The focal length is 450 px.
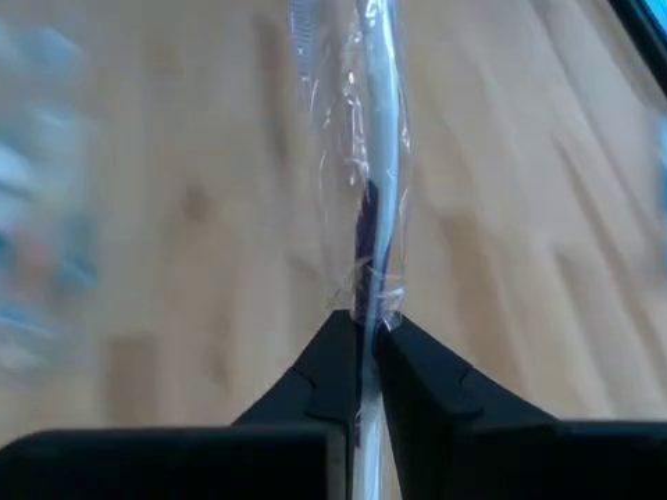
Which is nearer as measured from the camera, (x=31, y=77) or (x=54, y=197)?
(x=54, y=197)

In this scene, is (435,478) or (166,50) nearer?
(435,478)

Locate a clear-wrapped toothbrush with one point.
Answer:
(364, 153)

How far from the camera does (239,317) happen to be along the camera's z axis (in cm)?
32.7

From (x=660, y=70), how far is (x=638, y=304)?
0.882 ft

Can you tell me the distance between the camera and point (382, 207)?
0.347ft

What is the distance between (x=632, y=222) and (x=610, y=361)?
130 millimetres

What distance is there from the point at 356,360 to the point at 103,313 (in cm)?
29.6

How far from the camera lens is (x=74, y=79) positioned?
15.88 inches

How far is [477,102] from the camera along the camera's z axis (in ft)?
1.41

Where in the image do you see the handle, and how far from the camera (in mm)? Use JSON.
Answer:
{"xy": [367, 279], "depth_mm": 104}

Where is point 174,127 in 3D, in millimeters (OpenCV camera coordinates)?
(-140, -108, 390)

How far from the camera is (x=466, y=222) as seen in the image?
1.227 feet

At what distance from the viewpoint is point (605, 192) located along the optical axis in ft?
1.30

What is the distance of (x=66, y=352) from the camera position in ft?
1.01

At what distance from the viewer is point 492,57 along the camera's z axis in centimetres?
45.5

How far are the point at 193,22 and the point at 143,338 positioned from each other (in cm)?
31.7

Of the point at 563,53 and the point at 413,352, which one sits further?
the point at 563,53

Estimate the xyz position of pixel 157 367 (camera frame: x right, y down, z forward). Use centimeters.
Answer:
(-12.2, 8.1, 30.8)
